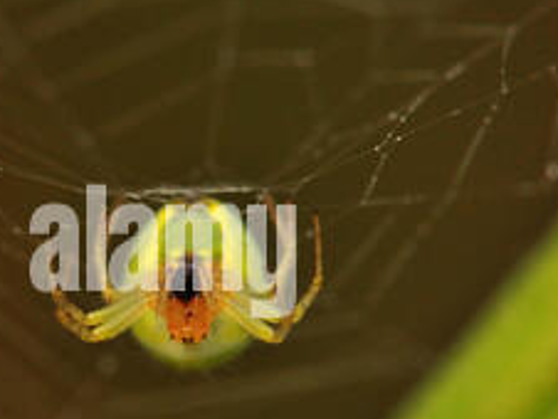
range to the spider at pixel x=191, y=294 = 7.0 centimetres
